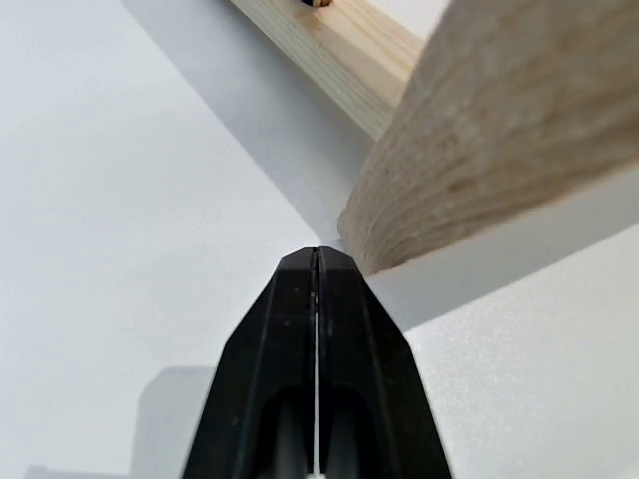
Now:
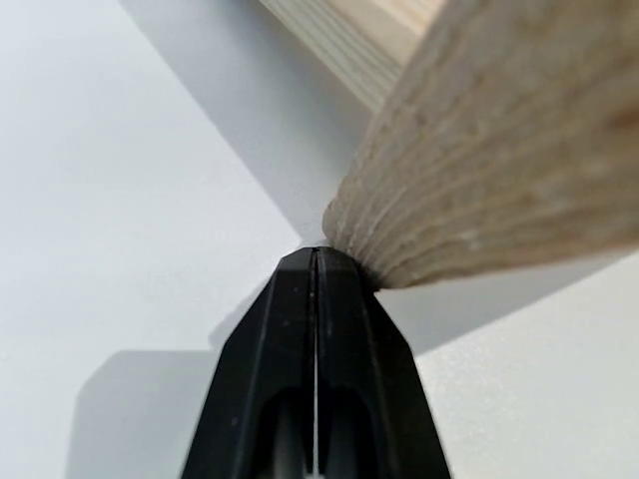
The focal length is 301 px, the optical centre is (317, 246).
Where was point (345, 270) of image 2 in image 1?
on the gripper
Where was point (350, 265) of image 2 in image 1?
on the gripper
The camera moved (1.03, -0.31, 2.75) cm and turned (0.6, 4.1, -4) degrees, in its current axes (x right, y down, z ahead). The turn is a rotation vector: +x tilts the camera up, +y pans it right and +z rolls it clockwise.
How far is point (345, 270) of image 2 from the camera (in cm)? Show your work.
Match in image 1: it moves with the camera, so can't triangulate
Depth: about 7.3 cm
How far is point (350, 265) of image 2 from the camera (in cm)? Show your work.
Match in image 1: it moves with the camera, so can't triangulate
Depth: about 7.5 cm
